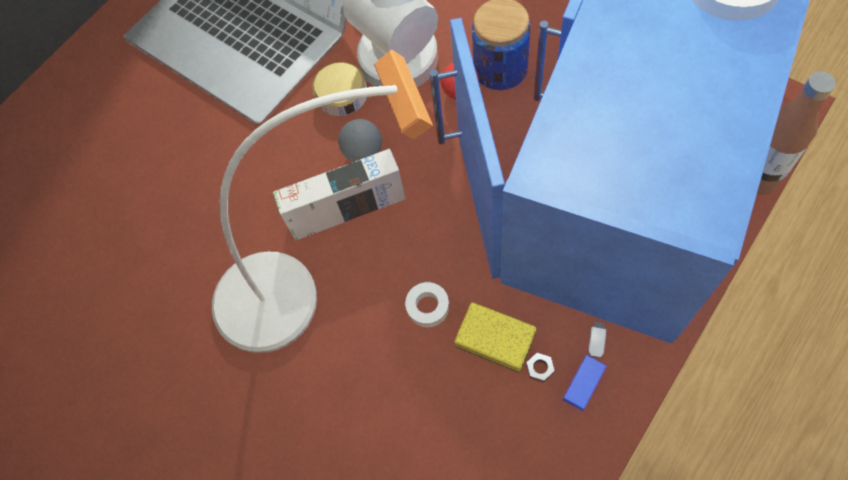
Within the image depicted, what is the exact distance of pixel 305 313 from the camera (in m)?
1.044

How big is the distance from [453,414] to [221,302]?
1.196ft

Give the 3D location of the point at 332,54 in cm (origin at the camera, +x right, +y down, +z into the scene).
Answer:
(-15.3, -31.1, 124.9)

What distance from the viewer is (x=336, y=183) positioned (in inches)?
41.02

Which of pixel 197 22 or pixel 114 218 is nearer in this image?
pixel 114 218

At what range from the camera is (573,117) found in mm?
834

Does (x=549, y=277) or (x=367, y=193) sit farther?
(x=367, y=193)

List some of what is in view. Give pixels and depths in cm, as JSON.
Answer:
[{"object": "bottle", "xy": [794, 130], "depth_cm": 94.0}, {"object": "jar", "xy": [501, 44], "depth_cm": 108.7}]

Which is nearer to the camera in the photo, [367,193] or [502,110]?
[367,193]

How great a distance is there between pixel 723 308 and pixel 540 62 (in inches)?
44.25

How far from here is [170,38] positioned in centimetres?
127.7

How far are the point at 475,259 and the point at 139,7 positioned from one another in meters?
0.773

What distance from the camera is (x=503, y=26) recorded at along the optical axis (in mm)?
1090

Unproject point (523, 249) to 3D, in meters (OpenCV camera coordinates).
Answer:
(0.123, 0.012, 0.920)

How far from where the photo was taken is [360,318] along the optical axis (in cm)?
105.3

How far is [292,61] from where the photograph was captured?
4.047ft

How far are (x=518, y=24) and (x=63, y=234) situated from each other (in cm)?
76.1

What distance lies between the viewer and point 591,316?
40.39 inches
